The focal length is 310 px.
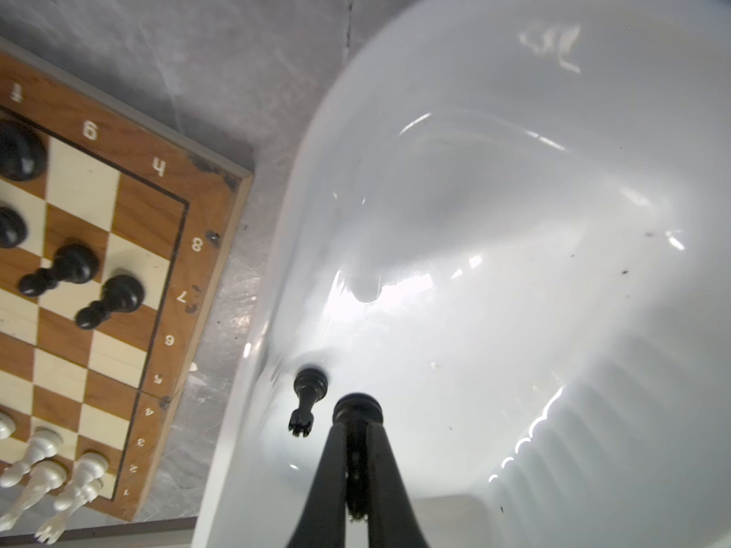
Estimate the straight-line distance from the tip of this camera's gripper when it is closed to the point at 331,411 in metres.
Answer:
0.087

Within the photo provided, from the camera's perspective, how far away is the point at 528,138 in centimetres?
11.4

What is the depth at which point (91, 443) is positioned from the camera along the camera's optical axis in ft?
0.572

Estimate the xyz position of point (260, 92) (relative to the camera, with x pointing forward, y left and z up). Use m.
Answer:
(0.113, 0.040, 0.064)

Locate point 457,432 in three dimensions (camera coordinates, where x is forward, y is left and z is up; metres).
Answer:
(0.179, -0.052, -0.084)

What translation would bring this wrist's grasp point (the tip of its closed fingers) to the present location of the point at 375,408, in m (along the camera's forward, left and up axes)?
(0.006, -0.007, 0.007)

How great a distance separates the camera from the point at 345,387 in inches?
6.69

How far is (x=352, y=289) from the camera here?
0.145 metres

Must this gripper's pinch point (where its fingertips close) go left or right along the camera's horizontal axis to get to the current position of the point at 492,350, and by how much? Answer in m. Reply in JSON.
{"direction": "right", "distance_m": 0.067}

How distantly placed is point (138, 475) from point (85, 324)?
0.125m

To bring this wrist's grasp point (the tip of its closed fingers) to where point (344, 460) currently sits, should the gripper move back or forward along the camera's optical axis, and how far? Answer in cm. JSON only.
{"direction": "back", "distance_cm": 1.8}

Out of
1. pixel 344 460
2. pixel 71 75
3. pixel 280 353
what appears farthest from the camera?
pixel 280 353

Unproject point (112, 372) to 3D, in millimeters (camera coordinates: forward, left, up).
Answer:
(152, 127, -46)

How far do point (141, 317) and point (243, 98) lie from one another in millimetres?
101

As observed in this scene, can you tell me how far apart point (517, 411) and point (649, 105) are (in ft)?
0.459

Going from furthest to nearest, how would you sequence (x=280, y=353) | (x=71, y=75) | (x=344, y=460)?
(x=280, y=353), (x=71, y=75), (x=344, y=460)

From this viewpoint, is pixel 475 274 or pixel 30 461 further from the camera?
pixel 30 461

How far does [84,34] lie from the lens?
0.351 ft

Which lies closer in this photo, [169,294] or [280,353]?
[169,294]

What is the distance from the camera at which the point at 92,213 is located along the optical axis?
11.9cm

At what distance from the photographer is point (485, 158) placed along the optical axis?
120mm

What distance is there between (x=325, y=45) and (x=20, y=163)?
0.115m

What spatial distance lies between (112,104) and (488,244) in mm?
155

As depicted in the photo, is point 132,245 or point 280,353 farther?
point 280,353

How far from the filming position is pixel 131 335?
0.467 feet

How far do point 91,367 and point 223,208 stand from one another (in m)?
0.113

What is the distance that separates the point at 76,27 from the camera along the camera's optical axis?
0.106 metres
